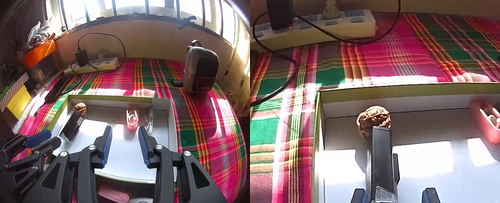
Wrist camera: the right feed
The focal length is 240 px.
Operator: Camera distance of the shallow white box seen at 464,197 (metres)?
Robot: 0.168 m
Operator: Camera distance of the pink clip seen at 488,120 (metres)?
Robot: 0.211 m
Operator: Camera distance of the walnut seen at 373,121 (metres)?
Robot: 0.195 m
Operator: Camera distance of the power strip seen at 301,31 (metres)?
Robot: 0.356 m
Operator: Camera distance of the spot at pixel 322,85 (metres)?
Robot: 0.279 m
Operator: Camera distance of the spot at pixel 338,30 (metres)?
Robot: 0.365 m
